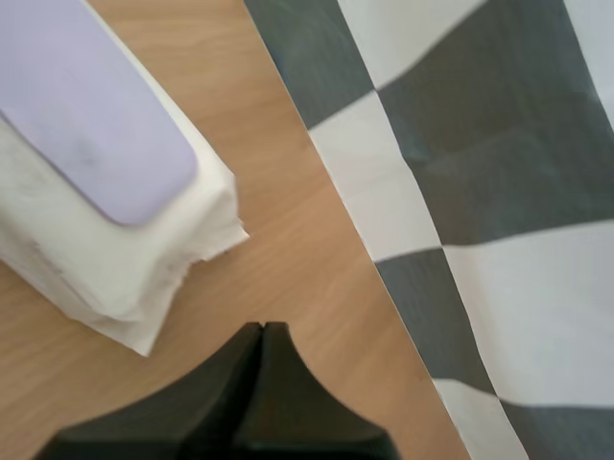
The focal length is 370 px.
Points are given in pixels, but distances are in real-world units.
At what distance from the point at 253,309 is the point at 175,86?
18.9cm

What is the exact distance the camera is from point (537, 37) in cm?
21.2

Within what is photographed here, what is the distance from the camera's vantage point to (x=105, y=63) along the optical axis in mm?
185

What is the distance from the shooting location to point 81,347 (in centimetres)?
21.9

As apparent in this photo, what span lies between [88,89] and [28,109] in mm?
28

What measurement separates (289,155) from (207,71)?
0.10m

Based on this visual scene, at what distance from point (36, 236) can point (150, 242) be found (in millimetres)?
48

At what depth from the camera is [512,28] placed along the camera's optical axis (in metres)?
0.22

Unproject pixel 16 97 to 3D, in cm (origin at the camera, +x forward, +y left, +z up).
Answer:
(16.0, 12.7, 5.9)

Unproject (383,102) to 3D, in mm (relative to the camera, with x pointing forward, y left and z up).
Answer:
(328, -65, 117)

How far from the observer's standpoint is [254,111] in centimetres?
34.4

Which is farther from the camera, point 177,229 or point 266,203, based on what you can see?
point 266,203

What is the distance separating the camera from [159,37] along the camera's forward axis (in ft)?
0.97

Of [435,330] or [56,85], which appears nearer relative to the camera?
[56,85]

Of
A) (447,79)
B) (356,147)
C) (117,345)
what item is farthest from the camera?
(356,147)

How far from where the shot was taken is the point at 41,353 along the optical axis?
20.6cm

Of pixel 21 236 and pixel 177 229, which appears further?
pixel 177 229

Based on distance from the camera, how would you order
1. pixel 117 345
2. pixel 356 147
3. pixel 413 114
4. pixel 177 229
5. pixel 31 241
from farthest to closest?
pixel 356 147
pixel 413 114
pixel 117 345
pixel 177 229
pixel 31 241

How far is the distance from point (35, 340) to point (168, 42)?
0.24m

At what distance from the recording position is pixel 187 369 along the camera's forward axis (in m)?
0.26

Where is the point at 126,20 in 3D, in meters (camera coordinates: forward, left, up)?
(0.280, 0.139, 0.163)

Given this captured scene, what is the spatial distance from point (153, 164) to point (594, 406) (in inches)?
14.56

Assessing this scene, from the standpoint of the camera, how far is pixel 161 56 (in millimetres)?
294
